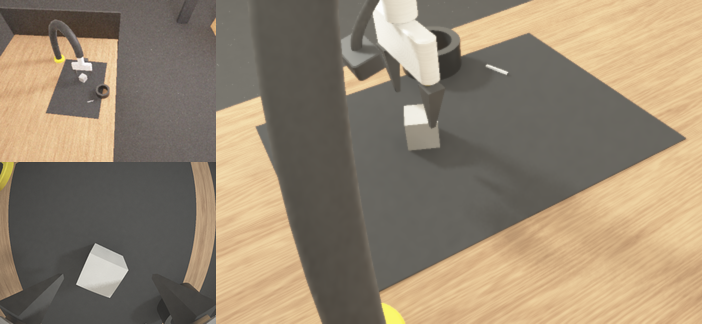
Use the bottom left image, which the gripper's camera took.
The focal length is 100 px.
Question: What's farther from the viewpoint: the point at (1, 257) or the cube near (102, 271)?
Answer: The point at (1, 257), it's more distant.

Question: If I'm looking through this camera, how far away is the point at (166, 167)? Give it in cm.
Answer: Its depth is about 12.0 cm.

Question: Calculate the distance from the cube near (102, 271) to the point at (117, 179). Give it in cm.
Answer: Best guess: 12.7 cm.

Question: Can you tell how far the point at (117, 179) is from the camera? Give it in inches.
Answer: Close to 5.0 in.

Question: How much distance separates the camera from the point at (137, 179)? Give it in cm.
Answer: Somewhere near 12.8 cm.

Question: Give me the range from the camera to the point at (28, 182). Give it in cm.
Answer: 12.4 cm or so.

